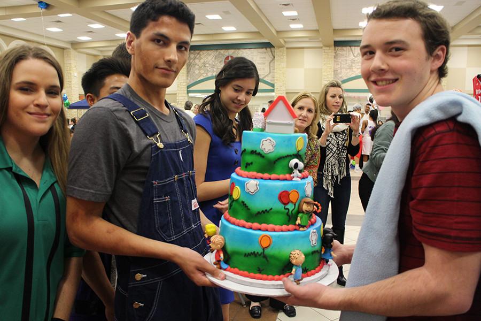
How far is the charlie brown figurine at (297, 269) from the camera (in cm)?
141.8
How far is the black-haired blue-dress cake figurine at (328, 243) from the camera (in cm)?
163.6
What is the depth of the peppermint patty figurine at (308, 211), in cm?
154.0
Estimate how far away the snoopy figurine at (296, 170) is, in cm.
159.1
